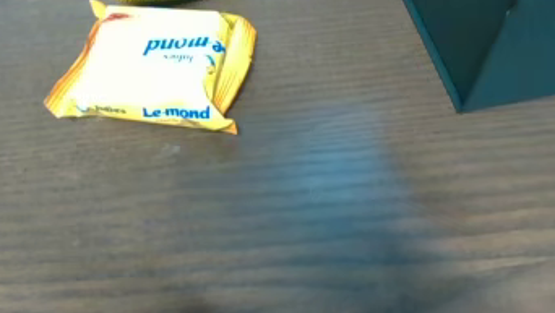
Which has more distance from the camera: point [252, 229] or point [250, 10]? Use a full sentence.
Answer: For point [250, 10] versus point [252, 229], the deeper object is point [250, 10].
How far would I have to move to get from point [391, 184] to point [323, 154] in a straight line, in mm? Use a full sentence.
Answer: The segment joining point [391, 184] and point [323, 154] has a length of 30 mm.
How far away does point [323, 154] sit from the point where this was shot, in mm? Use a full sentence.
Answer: From where the picture was taken, point [323, 154] is about 222 mm away.
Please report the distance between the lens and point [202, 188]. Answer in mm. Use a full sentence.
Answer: The camera is separated from point [202, 188] by 214 mm.
